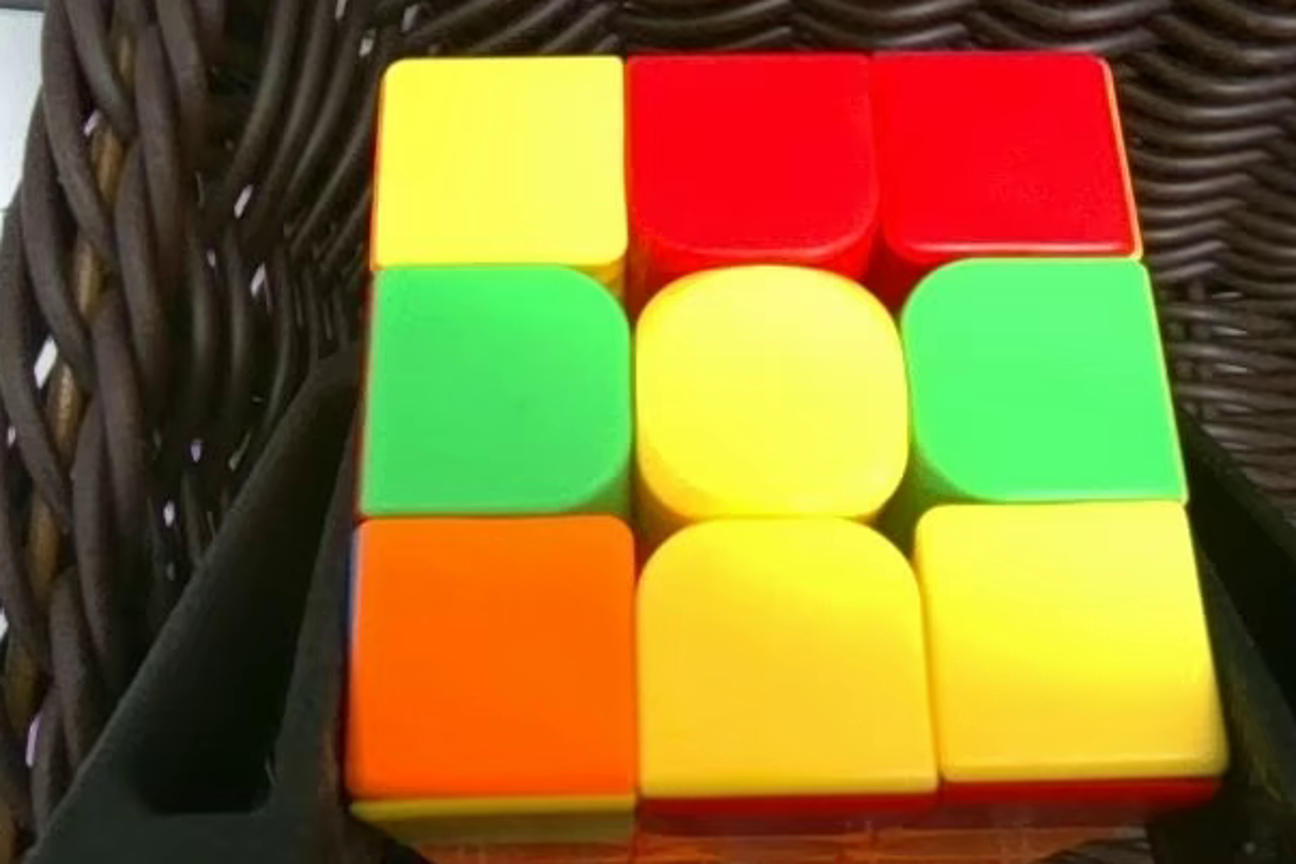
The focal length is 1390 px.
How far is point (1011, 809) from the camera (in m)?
0.094
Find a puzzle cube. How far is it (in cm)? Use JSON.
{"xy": [768, 439], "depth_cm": 9.8}
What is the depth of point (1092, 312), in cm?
10.2
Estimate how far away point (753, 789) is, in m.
0.090
